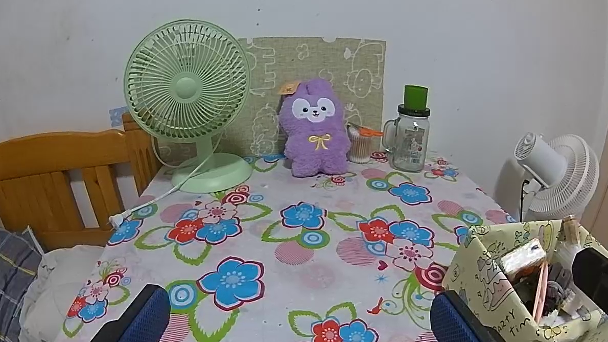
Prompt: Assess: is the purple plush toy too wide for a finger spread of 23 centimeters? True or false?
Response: False

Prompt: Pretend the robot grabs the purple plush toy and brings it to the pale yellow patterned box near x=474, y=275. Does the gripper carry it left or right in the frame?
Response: Right

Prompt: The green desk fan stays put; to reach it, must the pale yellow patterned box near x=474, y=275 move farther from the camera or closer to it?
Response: Farther

